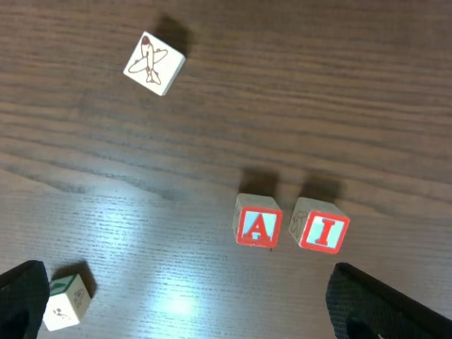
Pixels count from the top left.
Okay, the plain white cube seen at x=68, y=301 versus the block seen at x=156, y=61: which one's closer to the camera? The block.
Tell me how wide the block seen at x=156, y=61 is. [mm] 31 mm.
